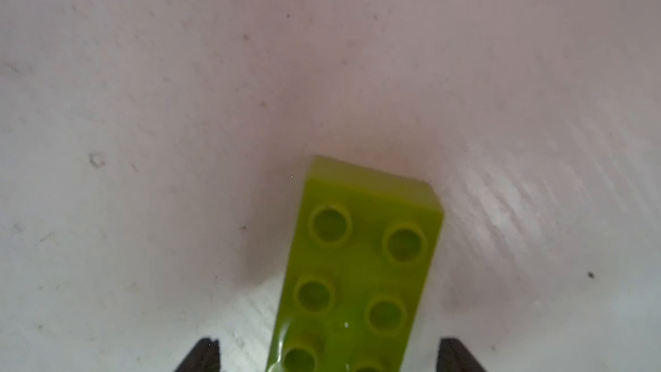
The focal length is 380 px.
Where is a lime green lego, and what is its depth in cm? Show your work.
Position in the image: (369, 222)
Edge pixels: (282, 293), (411, 325)
Span in pixels = √((411 - 282)² + (325 - 293)²) = 133 px
True span ≈ 3.0 cm
Depth = focal length · true span / span in pixels = 380 · 3.0 / 133 = 8.6 cm
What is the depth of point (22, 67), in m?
0.10
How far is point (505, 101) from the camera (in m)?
0.09
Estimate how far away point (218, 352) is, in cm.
9.3
